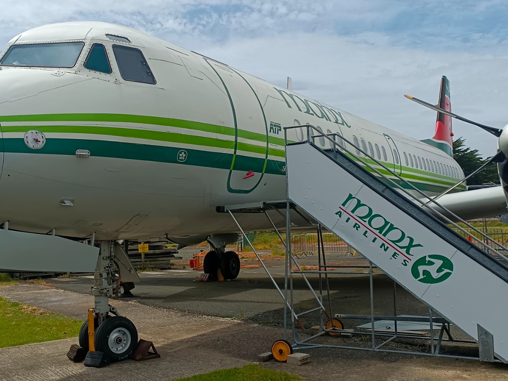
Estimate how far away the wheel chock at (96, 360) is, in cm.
691.8
